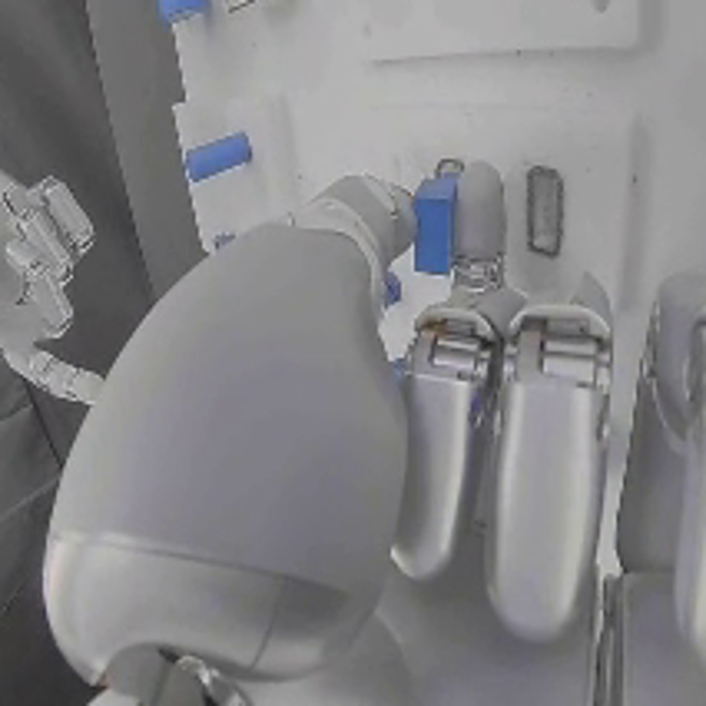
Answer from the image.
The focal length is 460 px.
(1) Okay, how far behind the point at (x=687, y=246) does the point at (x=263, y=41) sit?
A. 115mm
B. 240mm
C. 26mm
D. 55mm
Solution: A.
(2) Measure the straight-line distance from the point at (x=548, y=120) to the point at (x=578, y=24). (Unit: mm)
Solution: 26mm.
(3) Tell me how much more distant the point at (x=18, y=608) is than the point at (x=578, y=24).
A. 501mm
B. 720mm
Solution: B.
